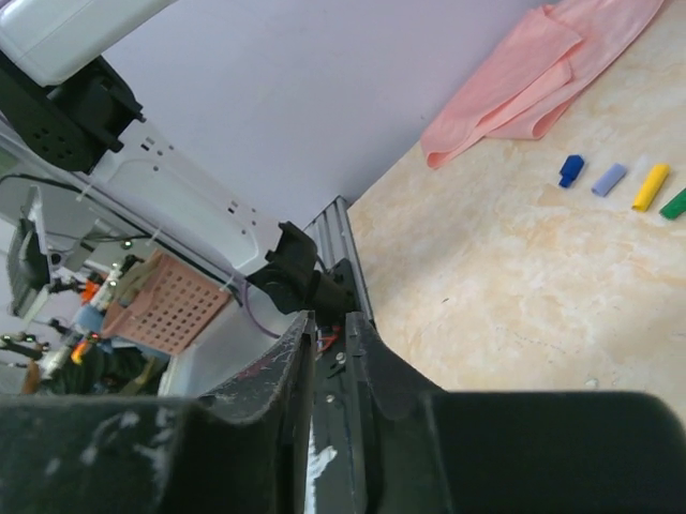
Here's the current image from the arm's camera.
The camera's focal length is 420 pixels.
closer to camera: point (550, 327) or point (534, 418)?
point (534, 418)
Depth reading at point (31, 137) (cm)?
37.6 cm
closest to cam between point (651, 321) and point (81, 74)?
point (651, 321)
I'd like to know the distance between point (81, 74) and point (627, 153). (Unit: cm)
50.3 cm
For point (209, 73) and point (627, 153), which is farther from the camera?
point (209, 73)
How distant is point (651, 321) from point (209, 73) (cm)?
68.3 cm
